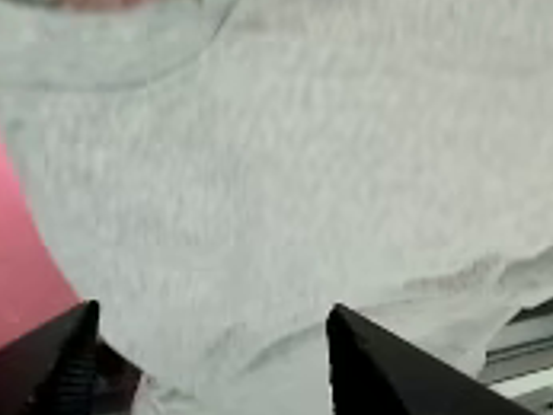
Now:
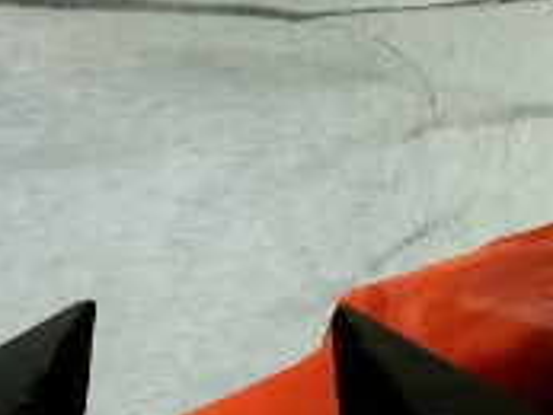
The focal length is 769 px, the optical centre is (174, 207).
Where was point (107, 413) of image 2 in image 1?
[315, 46]
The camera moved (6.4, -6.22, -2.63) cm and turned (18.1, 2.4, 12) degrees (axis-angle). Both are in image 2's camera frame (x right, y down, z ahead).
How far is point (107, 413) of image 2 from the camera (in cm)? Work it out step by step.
Match in image 1: (315, 46)
Lens distortion: small
With the camera's turn undone = (315, 46) rotated by (-18.1, -2.4, -12) degrees = (269, 268)
Disparity in x = 269 - 107 = 162 px
Pixels from centre = 269 - 174 = 95 px
Depth = (focal length * move right - pixels from centre * move ahead) / disparity = (769 * 6.4 - 95 * (-2.63)) / 162 = (4921.6 - (-249.85)) / 162 = 5171.45 / 162 = 31.9 cm
